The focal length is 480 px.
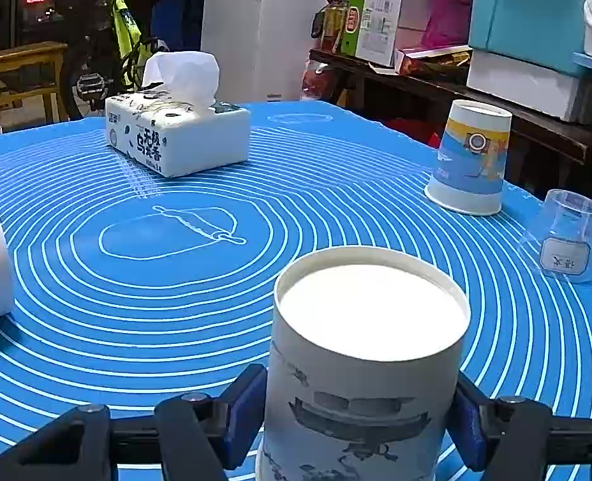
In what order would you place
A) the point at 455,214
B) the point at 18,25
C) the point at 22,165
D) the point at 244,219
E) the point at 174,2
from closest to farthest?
the point at 244,219 < the point at 455,214 < the point at 22,165 < the point at 174,2 < the point at 18,25

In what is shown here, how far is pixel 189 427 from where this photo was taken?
0.286ft

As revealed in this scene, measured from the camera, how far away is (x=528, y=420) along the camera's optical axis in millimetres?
82

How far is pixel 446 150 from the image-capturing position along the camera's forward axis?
14.75 inches

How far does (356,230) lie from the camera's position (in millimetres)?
334

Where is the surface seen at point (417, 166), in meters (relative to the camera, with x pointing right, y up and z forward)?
(0.123, 0.076, 0.473)

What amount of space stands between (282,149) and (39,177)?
9.65 inches

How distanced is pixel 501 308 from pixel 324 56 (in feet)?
4.037

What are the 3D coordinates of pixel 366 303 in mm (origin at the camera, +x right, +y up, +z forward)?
(18, -16, 121)

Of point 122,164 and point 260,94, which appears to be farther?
point 260,94

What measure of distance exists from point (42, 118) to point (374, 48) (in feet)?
5.956

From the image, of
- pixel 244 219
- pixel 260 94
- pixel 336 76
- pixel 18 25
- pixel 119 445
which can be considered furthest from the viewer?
pixel 18 25

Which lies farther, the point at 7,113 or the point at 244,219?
the point at 7,113

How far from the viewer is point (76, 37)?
1.448 meters

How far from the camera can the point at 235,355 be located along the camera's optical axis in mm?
212

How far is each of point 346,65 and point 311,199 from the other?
0.984 meters

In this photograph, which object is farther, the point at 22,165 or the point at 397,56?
the point at 397,56

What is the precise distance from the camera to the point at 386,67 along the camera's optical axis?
1117 millimetres

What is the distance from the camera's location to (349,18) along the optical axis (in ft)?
3.999

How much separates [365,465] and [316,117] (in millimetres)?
555

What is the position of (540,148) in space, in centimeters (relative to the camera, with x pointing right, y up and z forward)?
(43.7, 17.2, 77.3)

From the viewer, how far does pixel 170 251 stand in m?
0.290

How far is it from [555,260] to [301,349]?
0.250 meters
